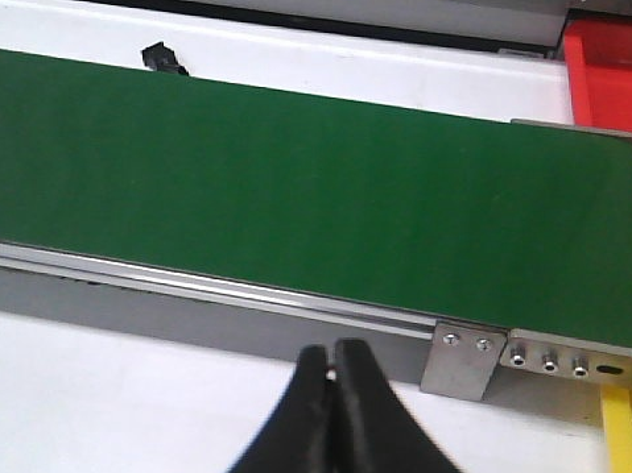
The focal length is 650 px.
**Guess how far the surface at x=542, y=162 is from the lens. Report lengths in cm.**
37.0 centimeters, roughly.

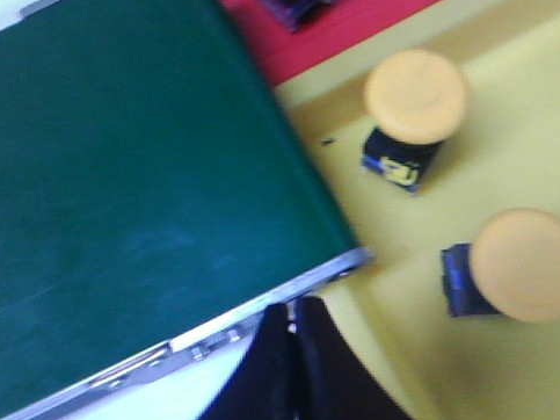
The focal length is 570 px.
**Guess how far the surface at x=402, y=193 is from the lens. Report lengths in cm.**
27.7 centimeters, roughly.

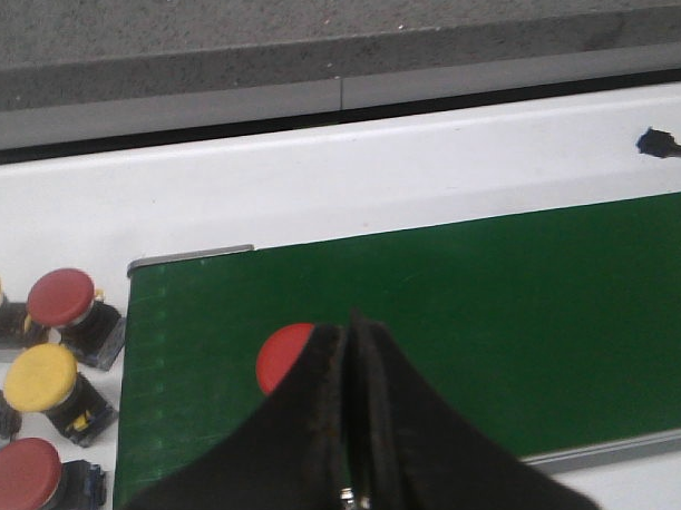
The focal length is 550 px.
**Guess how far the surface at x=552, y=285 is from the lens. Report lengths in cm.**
33.3 centimeters, roughly.

